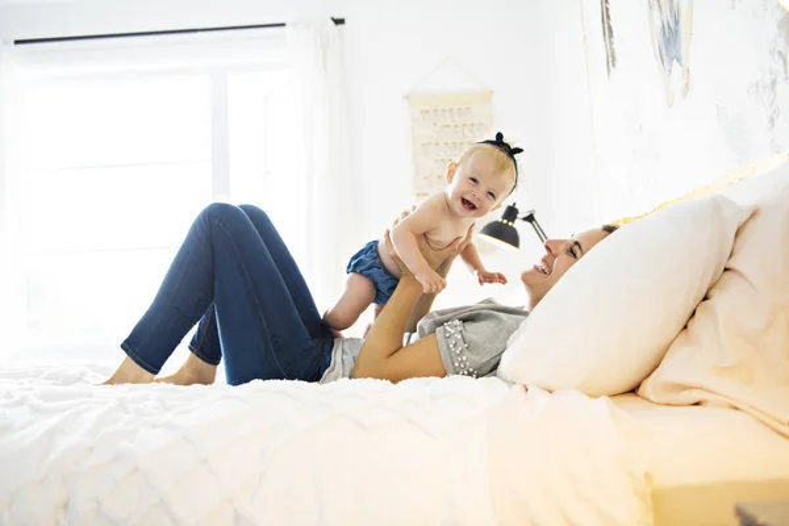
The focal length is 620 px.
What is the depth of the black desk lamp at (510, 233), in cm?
234.4
